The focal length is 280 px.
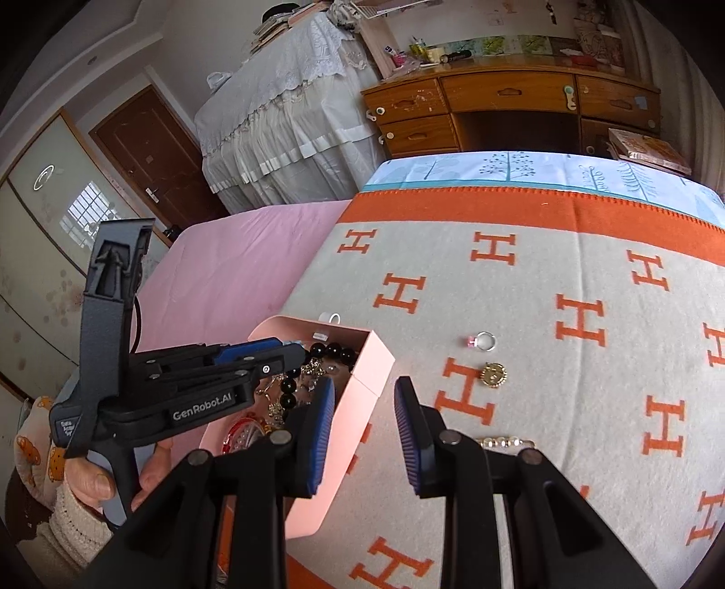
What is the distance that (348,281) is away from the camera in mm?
314

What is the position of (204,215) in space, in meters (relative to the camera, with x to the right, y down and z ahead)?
(-1.822, -1.110, 2.665)

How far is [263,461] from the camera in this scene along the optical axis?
64mm

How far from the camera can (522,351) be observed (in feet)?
0.610

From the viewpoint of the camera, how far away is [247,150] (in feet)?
4.396

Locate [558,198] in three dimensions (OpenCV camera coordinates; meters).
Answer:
(0.231, -0.135, 0.248)

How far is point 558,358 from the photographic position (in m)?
0.168

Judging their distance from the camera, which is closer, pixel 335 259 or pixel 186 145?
pixel 335 259

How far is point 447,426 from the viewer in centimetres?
18.1

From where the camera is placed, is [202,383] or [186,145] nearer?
[202,383]

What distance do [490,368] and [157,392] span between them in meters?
0.210

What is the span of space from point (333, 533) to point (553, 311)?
0.815ft

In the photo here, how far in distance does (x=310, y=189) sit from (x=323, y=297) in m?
1.281

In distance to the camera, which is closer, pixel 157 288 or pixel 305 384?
pixel 305 384

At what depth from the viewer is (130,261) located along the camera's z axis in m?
0.090

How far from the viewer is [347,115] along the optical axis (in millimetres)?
1000

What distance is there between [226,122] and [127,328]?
193.1 cm
